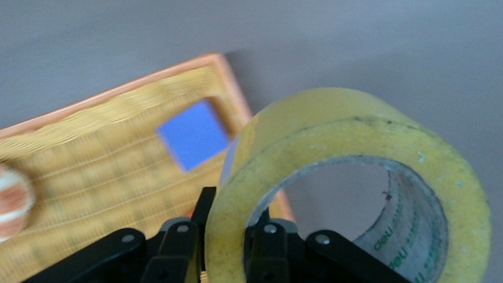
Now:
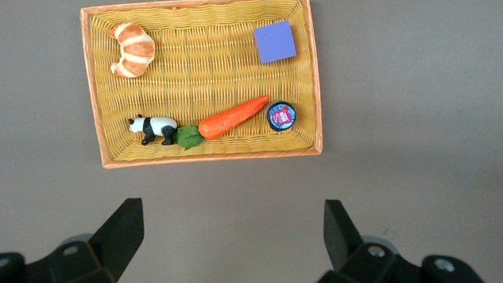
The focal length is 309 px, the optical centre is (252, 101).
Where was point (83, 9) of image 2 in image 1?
out of view
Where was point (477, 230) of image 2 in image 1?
out of view
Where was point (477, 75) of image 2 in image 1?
[477, 81]
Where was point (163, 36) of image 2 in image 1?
[40, 161]
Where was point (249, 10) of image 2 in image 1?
[145, 96]
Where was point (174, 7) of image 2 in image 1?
[29, 130]
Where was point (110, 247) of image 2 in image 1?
on the gripper
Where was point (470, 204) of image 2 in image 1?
out of view
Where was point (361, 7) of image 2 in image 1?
[303, 38]
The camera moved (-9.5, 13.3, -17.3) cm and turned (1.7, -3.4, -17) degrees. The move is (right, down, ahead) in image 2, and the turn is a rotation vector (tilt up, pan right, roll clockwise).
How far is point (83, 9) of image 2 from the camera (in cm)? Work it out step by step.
Match in image 1: out of view, so can't triangulate
Estimated depth ~ 52.2 cm
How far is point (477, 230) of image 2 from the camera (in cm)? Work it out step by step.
Match in image 1: out of view, so can't triangulate
Estimated depth ~ 61.2 cm
